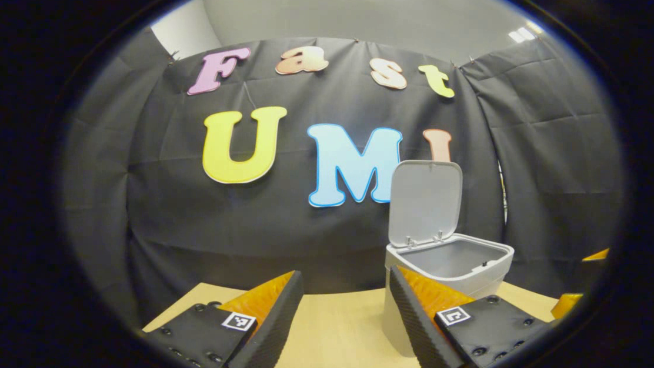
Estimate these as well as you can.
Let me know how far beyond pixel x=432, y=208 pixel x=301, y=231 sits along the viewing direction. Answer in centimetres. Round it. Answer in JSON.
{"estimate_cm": 22}

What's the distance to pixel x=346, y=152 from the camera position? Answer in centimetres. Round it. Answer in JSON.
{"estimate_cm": 64}

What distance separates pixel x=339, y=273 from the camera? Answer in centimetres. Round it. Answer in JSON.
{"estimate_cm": 61}

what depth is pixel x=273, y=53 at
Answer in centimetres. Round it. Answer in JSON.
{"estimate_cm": 67}

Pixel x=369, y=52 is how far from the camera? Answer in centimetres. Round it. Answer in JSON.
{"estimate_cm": 75}

